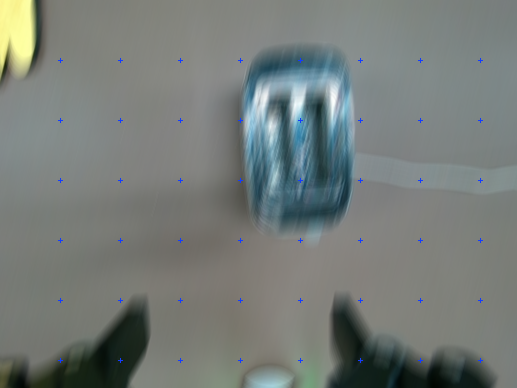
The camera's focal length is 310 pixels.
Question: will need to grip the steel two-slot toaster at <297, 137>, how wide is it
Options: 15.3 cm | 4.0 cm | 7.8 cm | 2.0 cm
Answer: 15.3 cm

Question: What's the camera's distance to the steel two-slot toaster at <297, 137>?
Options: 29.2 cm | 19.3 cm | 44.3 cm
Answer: 44.3 cm

